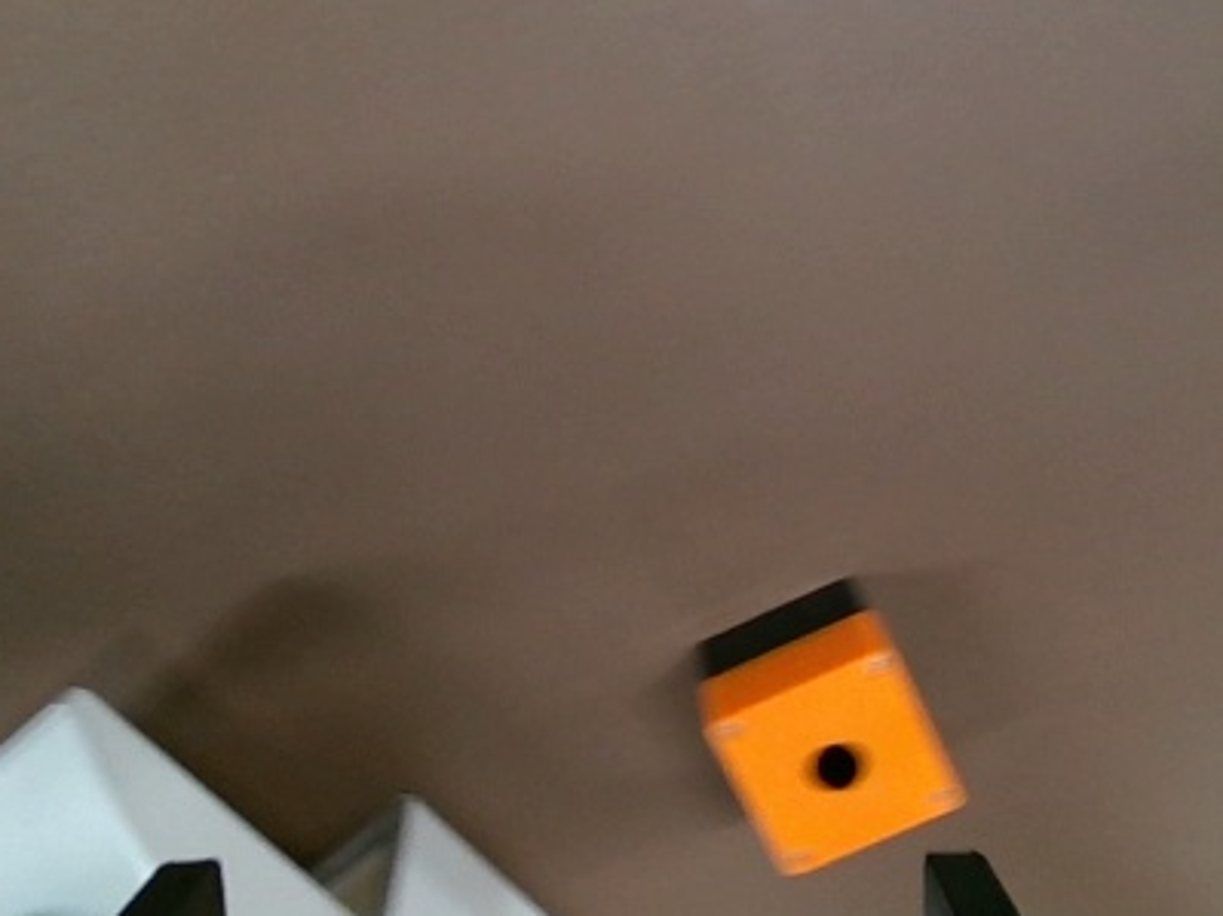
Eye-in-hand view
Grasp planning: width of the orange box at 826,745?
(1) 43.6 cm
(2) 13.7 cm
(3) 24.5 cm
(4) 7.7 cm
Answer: 4
